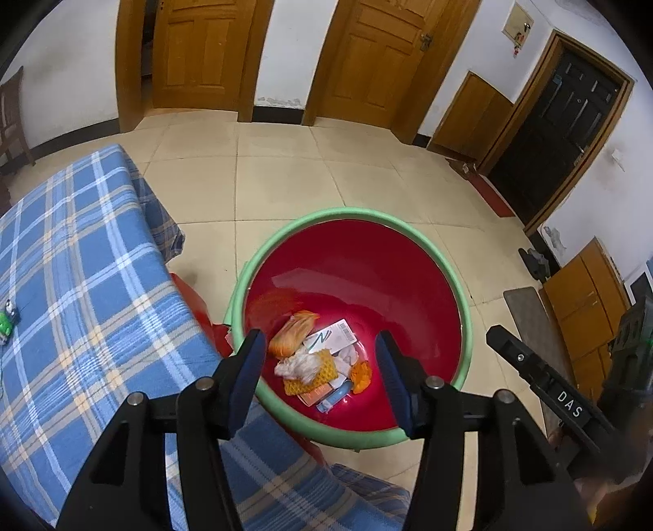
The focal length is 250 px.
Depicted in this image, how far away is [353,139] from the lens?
5.300ft

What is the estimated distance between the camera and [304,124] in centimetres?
156.5

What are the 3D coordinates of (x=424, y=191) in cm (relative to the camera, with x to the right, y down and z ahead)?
(64.6, -50.5, 146.3)

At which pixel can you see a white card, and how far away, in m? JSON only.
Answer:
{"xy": [333, 336], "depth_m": 0.434}

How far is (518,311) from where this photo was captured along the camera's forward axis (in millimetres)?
1063

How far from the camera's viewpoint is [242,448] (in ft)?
0.372

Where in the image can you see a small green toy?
(8,322)

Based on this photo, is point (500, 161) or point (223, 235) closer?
point (223, 235)

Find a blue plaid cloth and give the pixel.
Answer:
[82, 286]

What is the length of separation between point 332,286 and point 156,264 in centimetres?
26.5

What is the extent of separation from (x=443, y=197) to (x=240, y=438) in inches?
68.10

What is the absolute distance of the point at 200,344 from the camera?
143mm

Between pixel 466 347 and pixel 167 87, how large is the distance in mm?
2221

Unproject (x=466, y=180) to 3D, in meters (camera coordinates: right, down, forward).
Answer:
(1.250, -0.789, 1.848)

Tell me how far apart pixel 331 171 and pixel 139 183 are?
1.101m

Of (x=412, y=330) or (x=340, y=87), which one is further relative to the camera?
(x=340, y=87)

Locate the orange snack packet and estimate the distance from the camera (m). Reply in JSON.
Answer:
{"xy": [292, 333], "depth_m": 0.392}

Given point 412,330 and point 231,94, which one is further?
point 231,94

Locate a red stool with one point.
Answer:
(191, 294)

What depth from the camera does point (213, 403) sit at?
6.7 cm

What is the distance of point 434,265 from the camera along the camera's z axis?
27.4 centimetres

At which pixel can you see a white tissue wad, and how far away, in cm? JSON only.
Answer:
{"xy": [302, 363], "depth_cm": 34.2}

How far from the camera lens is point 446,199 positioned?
1.496 meters
